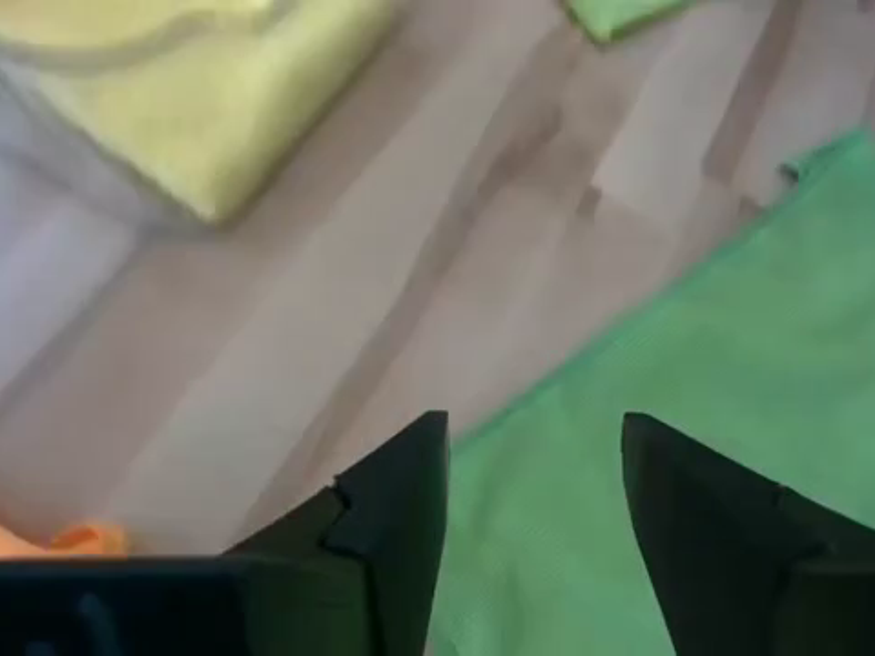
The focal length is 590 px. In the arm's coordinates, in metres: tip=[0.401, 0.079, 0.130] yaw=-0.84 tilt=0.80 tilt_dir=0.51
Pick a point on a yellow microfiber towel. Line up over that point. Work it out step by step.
Yellow microfiber towel: at (195, 82)
Spot straight below the gripper: (439, 518)
Gap right in the picture ≈ -0.109 m
Gap up in the picture ≈ 0.160 m
Picture right, in the arm's axes = (cos(yaw), sin(yaw)) = (cos(-0.84), sin(-0.84)) = (0.667, -0.745)
Picture up, in the arm's axes = (-sin(yaw), cos(yaw)) = (0.745, 0.667)
Move = gap right * picture right + gap up * picture up = -0.109 * (0.667, -0.745) + 0.160 * (0.745, 0.667) = (0.046, 0.188) m
Target = tip + move = (0.401, 0.079) + (0.046, 0.188) = (0.447, 0.267) m
Distance to move = sqrt(0.046^2 + 0.188^2) = 0.194 m
Already lined up (within 0.02 m)? 0.194 >= 0.02, so no
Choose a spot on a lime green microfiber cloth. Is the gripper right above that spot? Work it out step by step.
Lime green microfiber cloth: at (835, 354)
Spot straight below the gripper: (439, 518)
Gap right in the picture ≈ 0.183 m
Gap up in the picture ≈ 0.077 m
Picture right, in the arm's axes = (cos(yaw), sin(yaw)) = (cos(-0.84), sin(-0.84)) = (0.667, -0.745)
Picture up, in the arm's axes = (-sin(yaw), cos(yaw)) = (0.745, 0.667)
Move = gap right * picture right + gap up * picture up = 0.183 * (0.667, -0.745) + 0.077 * (0.745, 0.667) = (0.179, -0.085) m
Target = tip + move = (0.401, 0.079) + (0.179, -0.085) = (0.580, -0.006) m
Distance to move = sqrt(0.179^2 + (-0.085)^2) = 0.198 m
Lined up (within 0.02 m)? 0.198 >= 0.02, so no
